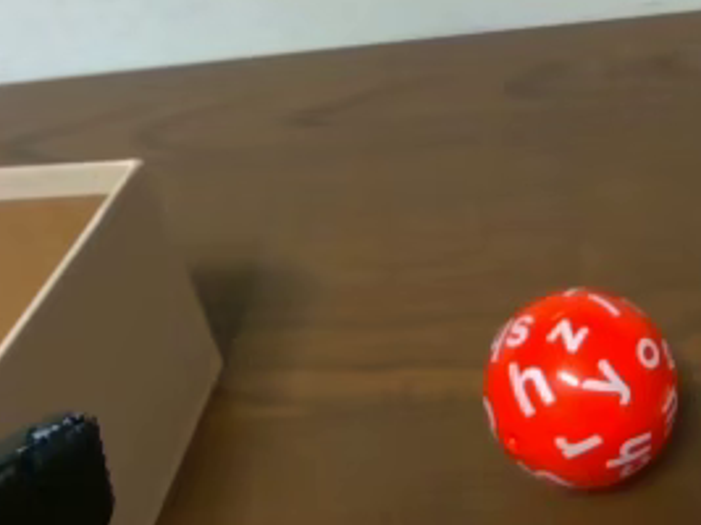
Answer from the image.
I'd like the distance from the camera to the spot at pixel (234, 282). Answer in a sentence.
The spot at pixel (234, 282) is at a depth of 41.9 cm.
I'd like to know the distance between the spot at pixel (628, 174) and the spot at pixel (613, 22). Answer in a sentence.
The spot at pixel (628, 174) and the spot at pixel (613, 22) are 19.8 cm apart.
depth of the spot at pixel (326, 479)
Answer in a sentence.
The z-distance from the camera to the spot at pixel (326, 479) is 31.5 cm.
What's farther from the viewpoint: the spot at pixel (613, 22) or the spot at pixel (584, 135)? Answer in a sentence.
When the spot at pixel (613, 22) and the spot at pixel (584, 135) are compared by camera distance, the farther is the spot at pixel (613, 22).
